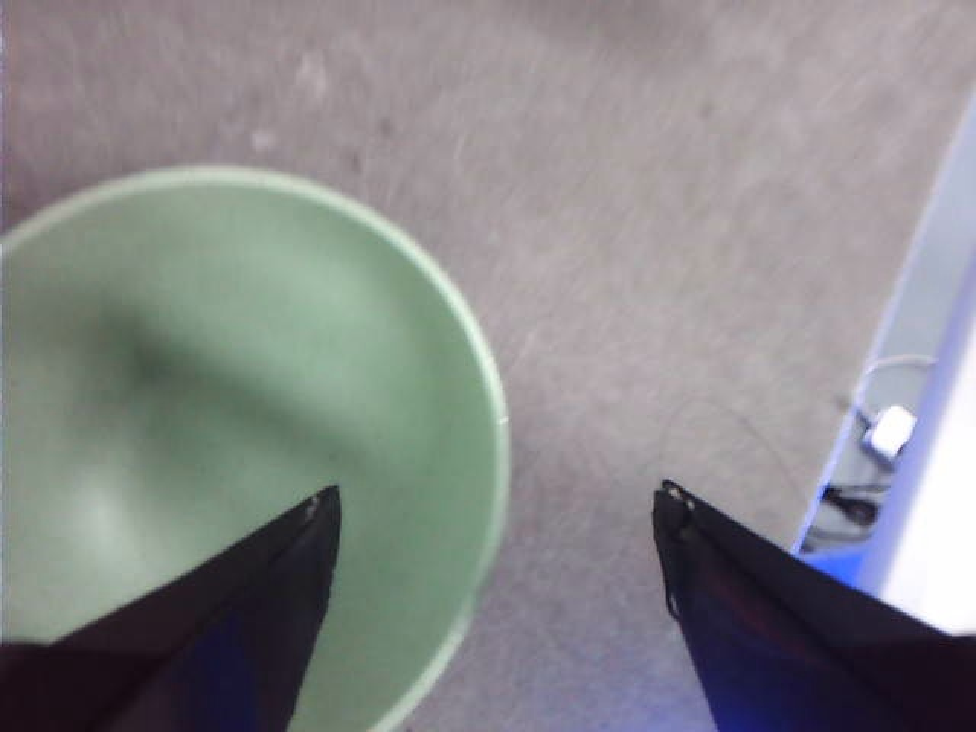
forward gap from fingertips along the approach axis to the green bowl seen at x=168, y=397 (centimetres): 11.0
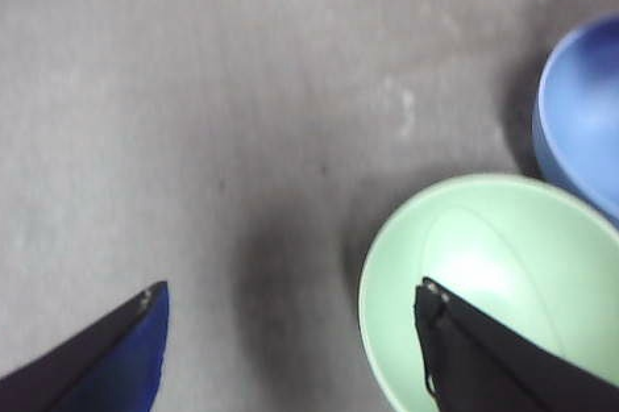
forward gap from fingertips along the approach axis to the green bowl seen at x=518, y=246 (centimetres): 20.8
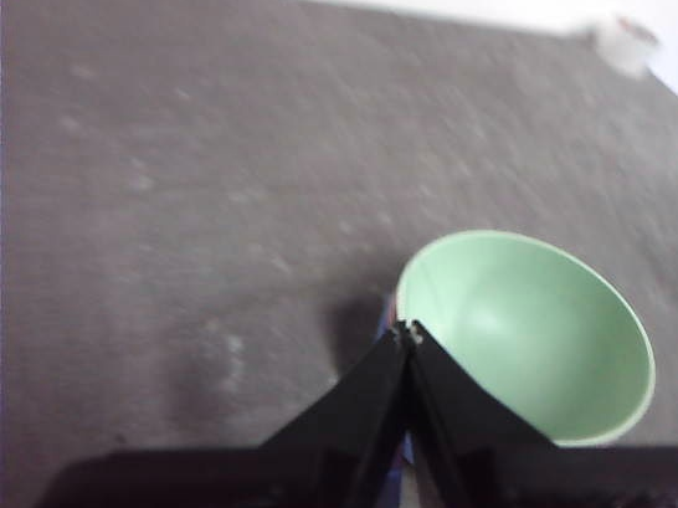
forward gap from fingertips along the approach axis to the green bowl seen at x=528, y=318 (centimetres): 23.3
